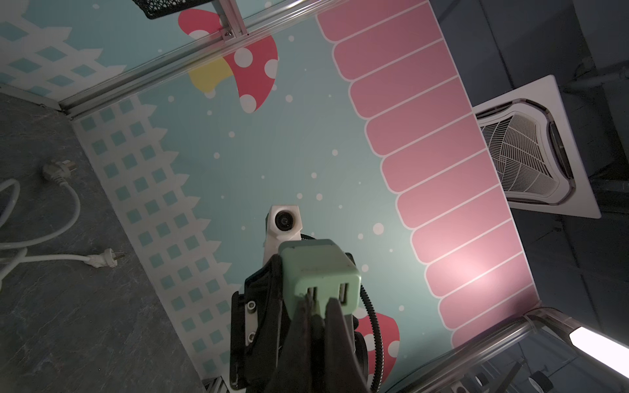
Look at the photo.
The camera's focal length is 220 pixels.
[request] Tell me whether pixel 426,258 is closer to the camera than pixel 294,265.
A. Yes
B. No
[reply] B.
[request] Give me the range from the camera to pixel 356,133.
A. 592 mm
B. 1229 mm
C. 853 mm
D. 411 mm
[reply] A.
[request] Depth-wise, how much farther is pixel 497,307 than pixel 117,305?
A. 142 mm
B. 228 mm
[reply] B.
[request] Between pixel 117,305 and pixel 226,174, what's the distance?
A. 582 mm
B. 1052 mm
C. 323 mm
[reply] C.
